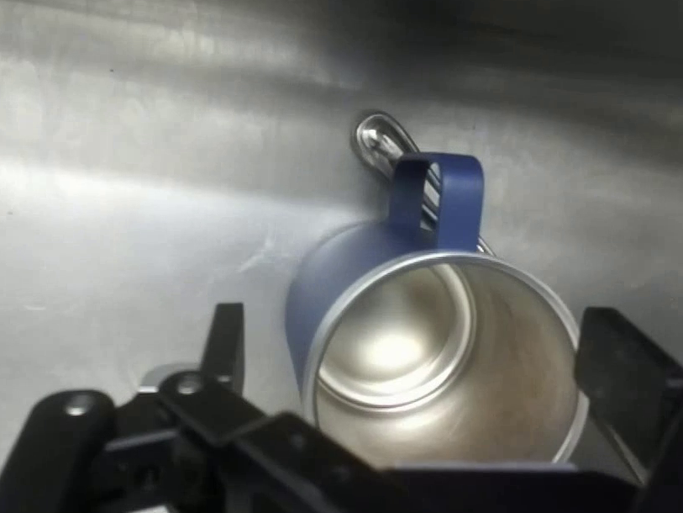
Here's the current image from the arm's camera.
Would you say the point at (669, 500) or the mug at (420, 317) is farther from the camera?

The mug at (420, 317) lies farther out.

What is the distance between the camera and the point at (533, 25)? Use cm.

It's 27.3 centimetres away.

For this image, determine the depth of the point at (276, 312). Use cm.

Approximately 27.5 centimetres.

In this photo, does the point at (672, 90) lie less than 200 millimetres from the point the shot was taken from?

nope

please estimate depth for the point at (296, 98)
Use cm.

Its depth is about 26.3 centimetres.

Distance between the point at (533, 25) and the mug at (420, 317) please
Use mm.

Around 137 millimetres.

